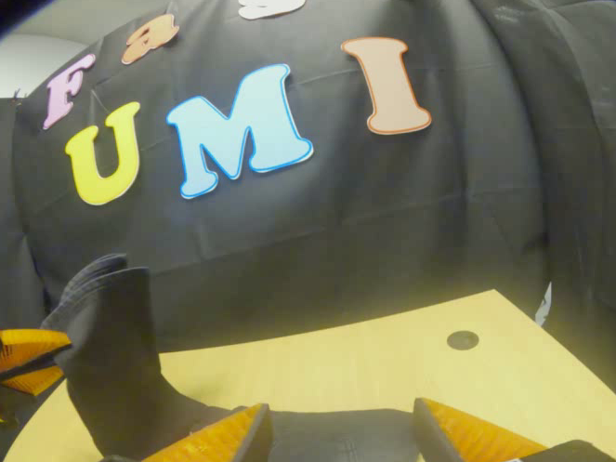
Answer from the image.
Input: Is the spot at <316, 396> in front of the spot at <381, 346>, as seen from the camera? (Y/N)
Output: Y
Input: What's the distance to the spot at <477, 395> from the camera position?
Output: Approx. 27.5cm
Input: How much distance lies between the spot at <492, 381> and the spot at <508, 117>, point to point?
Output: Approx. 68.1cm
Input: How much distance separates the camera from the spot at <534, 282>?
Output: Approx. 63.0cm
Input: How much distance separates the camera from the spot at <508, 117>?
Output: Approx. 57.6cm
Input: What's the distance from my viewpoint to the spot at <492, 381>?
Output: Approx. 28.9cm
